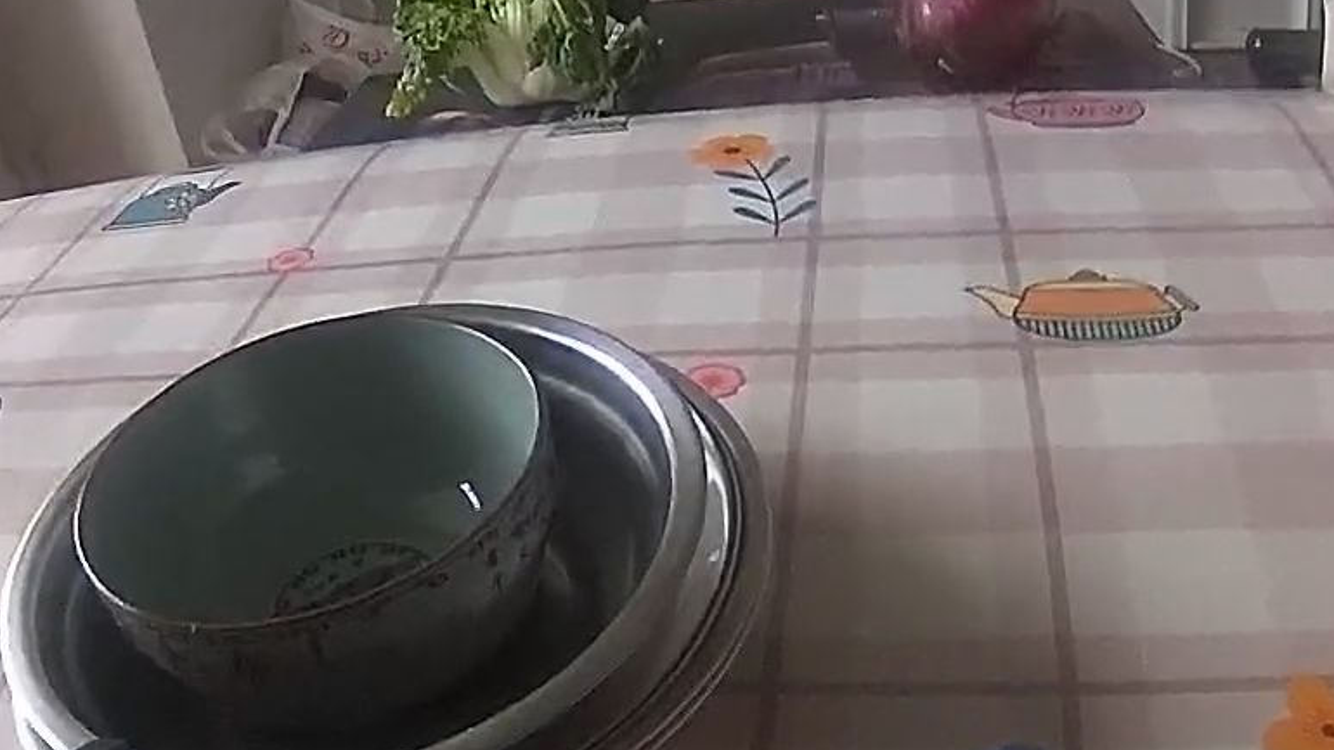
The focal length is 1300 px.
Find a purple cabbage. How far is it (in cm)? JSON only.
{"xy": [972, 0], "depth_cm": 67.0}
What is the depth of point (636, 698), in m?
0.262
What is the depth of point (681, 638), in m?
0.271
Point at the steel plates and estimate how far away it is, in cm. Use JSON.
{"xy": [678, 504], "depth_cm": 28.2}
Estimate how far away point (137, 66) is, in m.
1.790
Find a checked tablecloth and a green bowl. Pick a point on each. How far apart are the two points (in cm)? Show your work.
Checked tablecloth: pixel (1144, 504), depth ~ 33.8 cm
Green bowl: pixel (314, 520), depth ~ 34.3 cm
Offset across the image ~ 23.0 cm
Depth offset = 34.3 - 33.8 = 0.5 cm
Straight-line distance = sqrt(offset across the image**2 + depth offset**2) = sqrt(23.0**2 + 0.5**2) = 23.0 cm
